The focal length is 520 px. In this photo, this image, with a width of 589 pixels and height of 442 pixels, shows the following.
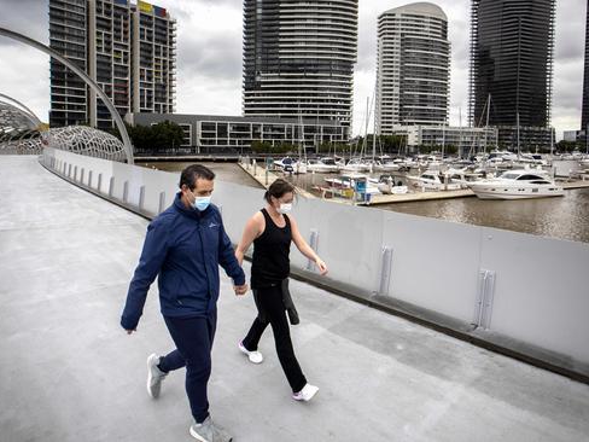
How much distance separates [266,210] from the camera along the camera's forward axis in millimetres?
4182

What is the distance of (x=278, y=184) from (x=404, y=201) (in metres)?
40.9

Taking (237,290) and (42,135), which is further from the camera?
(42,135)

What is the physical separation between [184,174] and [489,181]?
46.7 meters

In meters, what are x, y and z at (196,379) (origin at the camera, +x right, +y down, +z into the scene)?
(-0.63, 1.02, 3.35)

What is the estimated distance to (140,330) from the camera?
5.54 m

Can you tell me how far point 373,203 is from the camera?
137 feet

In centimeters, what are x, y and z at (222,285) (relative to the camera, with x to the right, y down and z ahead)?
(-103, 92, 744)

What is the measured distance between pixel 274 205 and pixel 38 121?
204 feet

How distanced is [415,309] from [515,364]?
59.4 inches

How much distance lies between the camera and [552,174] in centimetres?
6661

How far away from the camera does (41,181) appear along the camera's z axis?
81.6ft

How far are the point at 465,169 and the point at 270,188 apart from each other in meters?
76.5

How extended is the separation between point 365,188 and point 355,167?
35251 mm

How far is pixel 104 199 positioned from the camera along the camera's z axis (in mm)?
17671

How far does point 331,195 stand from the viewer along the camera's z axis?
48.0 metres

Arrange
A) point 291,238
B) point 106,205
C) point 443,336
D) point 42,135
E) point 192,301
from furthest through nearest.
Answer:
point 42,135 → point 106,205 → point 443,336 → point 291,238 → point 192,301

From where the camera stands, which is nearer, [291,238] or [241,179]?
[291,238]

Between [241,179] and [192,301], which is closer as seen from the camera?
[192,301]

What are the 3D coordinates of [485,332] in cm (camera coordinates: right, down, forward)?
(202, 118, 542)

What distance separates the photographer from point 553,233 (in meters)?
31.9

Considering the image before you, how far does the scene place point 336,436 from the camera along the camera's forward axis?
354 centimetres

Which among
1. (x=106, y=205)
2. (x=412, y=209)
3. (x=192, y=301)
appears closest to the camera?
(x=192, y=301)
